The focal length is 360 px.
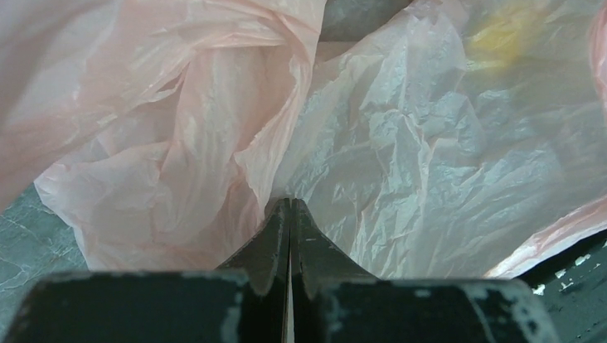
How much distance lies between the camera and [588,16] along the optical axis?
0.616ft

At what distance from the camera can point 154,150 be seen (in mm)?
150

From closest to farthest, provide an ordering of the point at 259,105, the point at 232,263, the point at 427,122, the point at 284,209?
1. the point at 232,263
2. the point at 284,209
3. the point at 259,105
4. the point at 427,122

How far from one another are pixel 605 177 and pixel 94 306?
248mm

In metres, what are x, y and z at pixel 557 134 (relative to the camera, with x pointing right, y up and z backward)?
(0.136, 0.020, -0.193)

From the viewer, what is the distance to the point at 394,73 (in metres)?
0.17

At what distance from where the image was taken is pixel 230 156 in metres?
0.15

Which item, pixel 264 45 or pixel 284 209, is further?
pixel 264 45

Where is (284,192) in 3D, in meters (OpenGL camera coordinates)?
(-0.009, -0.010, -0.163)

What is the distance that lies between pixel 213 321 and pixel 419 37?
0.563 feet

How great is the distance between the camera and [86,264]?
0.16 meters

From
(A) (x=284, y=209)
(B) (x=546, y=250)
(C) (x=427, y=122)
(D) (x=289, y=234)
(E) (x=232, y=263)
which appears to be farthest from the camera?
(B) (x=546, y=250)

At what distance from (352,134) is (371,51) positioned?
3.9cm

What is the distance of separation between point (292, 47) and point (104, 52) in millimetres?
81

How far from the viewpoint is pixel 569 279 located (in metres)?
0.21

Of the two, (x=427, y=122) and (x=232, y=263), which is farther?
(x=427, y=122)

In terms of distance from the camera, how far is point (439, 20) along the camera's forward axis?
17.3 cm

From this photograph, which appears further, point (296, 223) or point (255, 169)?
point (255, 169)

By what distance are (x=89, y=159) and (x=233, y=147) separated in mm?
61

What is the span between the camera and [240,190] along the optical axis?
15.1 cm

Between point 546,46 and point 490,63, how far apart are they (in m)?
0.03

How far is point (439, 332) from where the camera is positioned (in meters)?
0.03

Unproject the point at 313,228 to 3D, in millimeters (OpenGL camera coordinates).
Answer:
(3, -17, -111)
